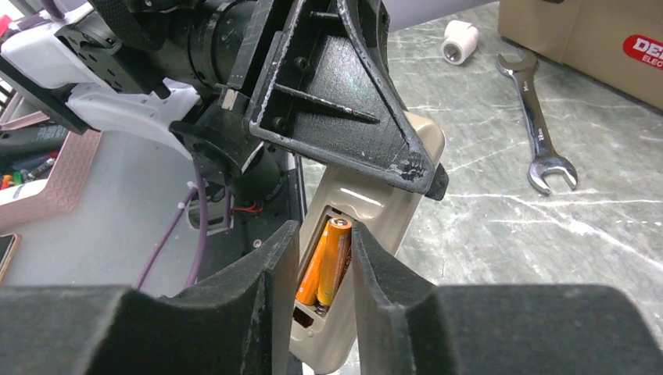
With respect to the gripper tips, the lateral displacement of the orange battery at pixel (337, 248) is 6 mm right.
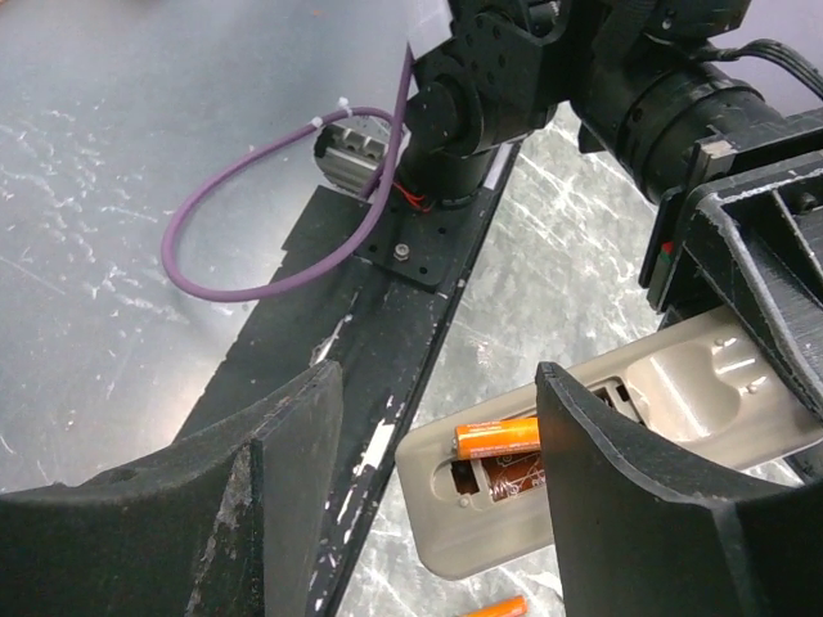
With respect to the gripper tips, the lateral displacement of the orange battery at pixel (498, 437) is 18 mm right.
